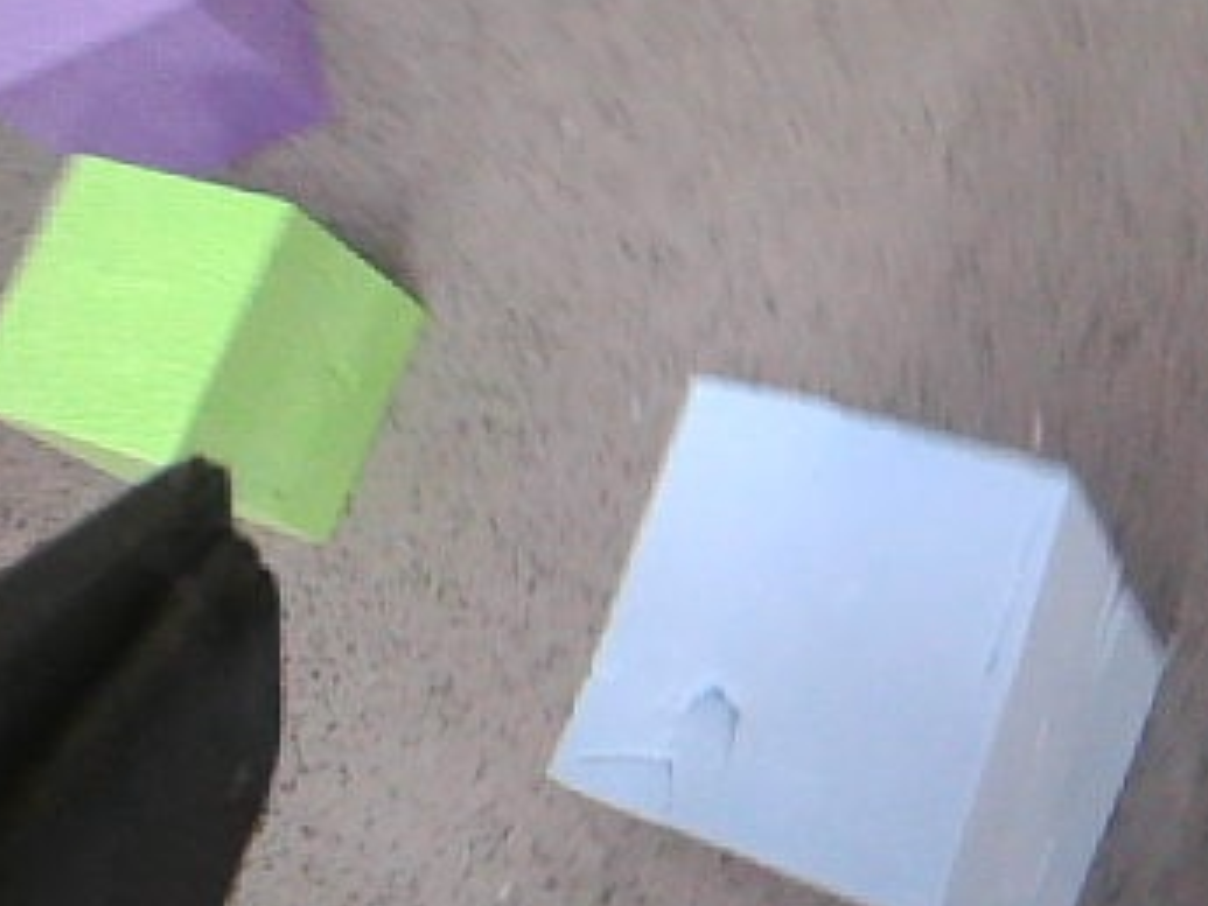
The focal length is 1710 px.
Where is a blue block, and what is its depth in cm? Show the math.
Location: (877, 662)
Endpoints: (798, 877), (960, 441)
Span in the image = √((960 - 798)² + (877 - 441)²) = 465 px
Real span ≈ 6.1 cm
Depth = focal length × real span / span in the image = 1710 × 6.1 / 465 = 22.4 cm
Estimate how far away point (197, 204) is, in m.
0.37
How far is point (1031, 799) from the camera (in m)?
0.25
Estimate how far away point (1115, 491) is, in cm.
35.1
